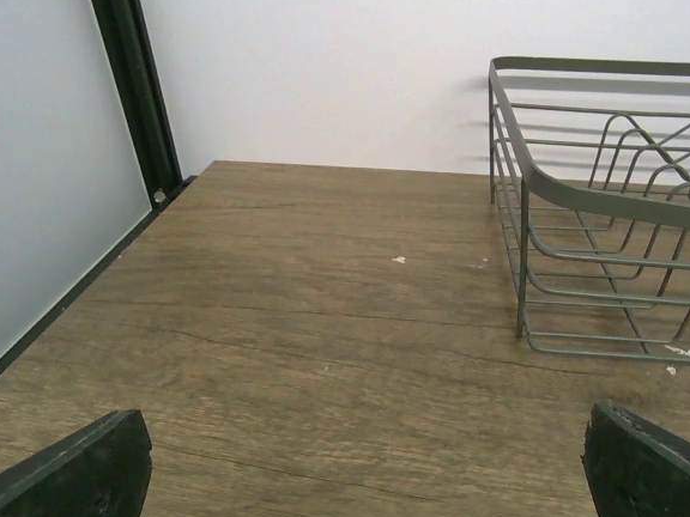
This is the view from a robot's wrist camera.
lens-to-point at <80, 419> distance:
0.24 m
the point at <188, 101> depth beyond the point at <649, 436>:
0.41 m
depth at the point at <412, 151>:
0.47 m
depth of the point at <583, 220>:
0.39 m
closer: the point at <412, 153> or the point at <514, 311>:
The point at <514, 311>
